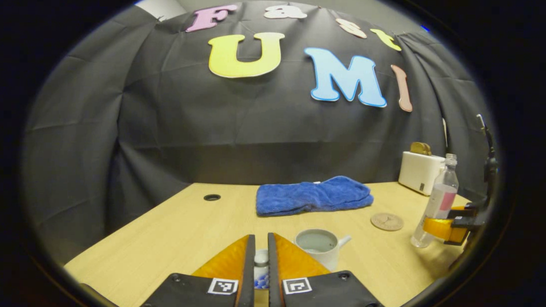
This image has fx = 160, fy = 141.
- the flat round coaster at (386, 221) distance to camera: 299 millimetres
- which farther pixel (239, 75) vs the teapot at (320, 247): pixel (239, 75)
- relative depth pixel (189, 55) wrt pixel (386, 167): -107 millimetres
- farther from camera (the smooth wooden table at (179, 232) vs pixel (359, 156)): pixel (359, 156)
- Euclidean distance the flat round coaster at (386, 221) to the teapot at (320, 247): 245 millimetres
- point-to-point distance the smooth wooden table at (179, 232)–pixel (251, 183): 411 millimetres
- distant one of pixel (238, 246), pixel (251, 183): pixel (251, 183)
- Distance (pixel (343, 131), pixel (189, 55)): 796 millimetres
